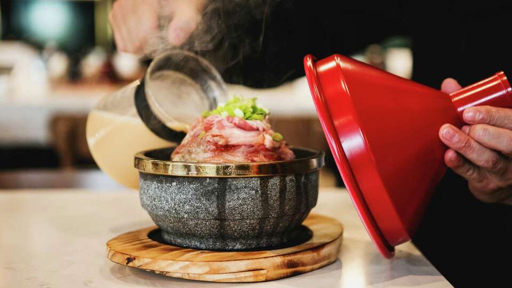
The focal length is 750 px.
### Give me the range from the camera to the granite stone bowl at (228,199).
About 69.1 cm

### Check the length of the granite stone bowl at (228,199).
About 16.5 cm

